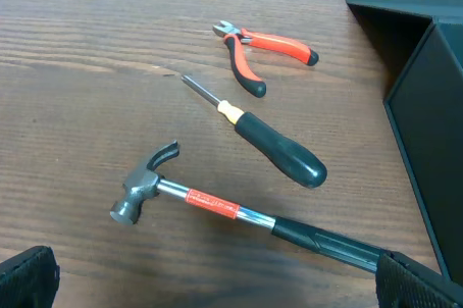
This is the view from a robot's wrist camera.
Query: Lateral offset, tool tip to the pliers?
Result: 1.9 centimetres right.
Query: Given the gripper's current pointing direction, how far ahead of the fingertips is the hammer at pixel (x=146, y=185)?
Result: 11.3 centimetres.
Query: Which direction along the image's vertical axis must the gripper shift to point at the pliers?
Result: Up.
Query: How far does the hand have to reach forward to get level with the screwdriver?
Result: 13.6 centimetres.
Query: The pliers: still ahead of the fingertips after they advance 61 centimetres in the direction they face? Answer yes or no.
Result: No.
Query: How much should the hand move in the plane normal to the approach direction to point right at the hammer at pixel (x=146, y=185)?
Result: 4.7 centimetres left, 4.3 centimetres down.
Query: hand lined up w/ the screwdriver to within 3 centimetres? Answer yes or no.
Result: No.
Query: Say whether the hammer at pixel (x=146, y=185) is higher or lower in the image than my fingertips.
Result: Higher.
